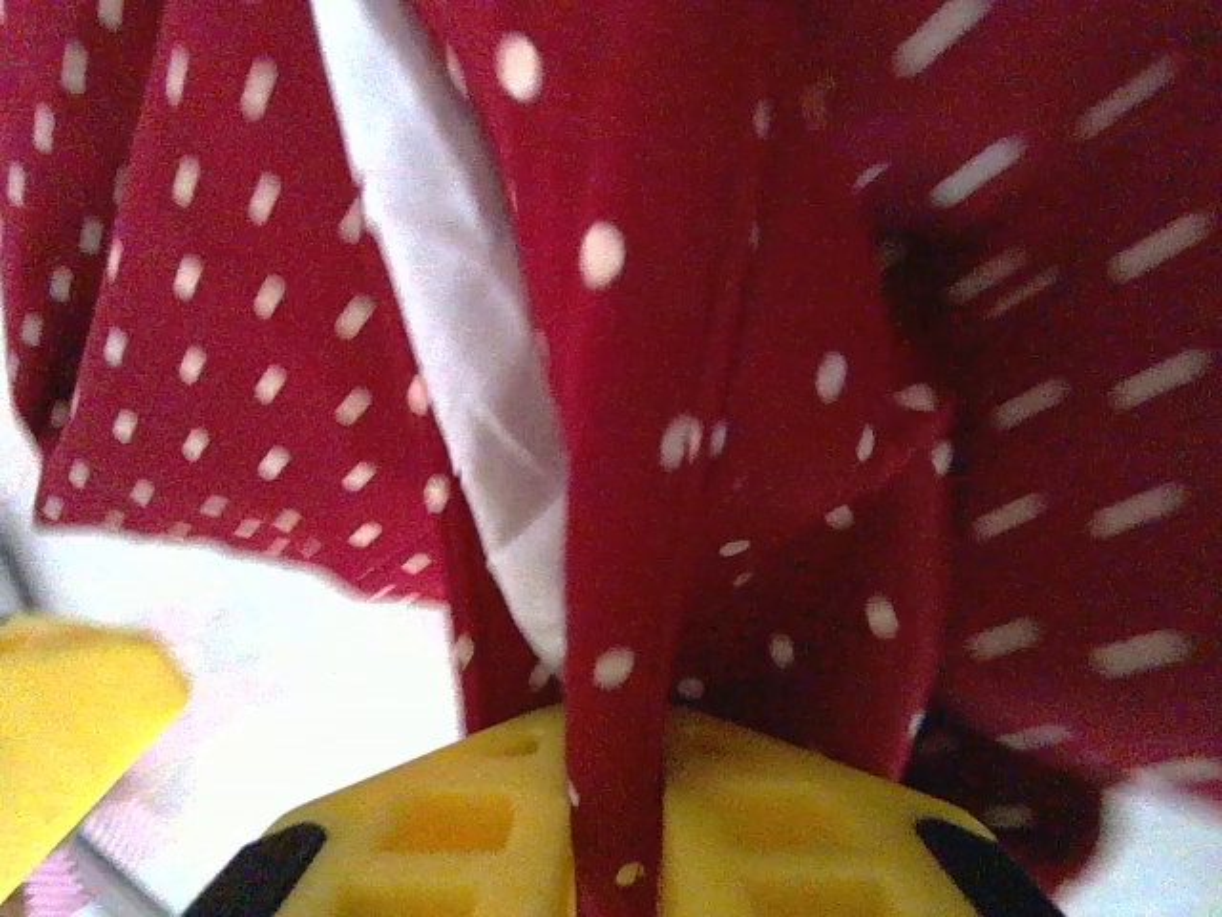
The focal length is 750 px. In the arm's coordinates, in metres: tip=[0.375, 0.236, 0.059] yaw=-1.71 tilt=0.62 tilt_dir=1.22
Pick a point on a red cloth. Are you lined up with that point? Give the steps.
Red cloth: pixel (718, 167)
Spot straight below the gripper: (764, 594)
Error right in the image ≈ 0.013 m, ignoring height (the point only appears left of the landing spot because of the viewpoint)
Error up in the image ≈ 0.066 m
Image right, in the arm's axes = (cos(yaw), sin(yaw)) = (cos(-1.71), sin(-1.71)) = (-0.139, -0.990)
Image up, in the arm's axes = (-sin(yaw), cos(yaw)) = (0.990, -0.139)
Move = error right · image right + error up · image up = 0.013 · (-0.139, -0.990) + 0.066 · (0.990, -0.139) = (0.064, -0.022) m
Target = tip + move = (0.375, 0.236) + (0.064, -0.022) = (0.439, 0.214) m
Length of the move = √(0.064² + (-0.022)²) = 0.068 m
Lined up (within 0.02 m)? 0.068 ≥ 0.02, so no
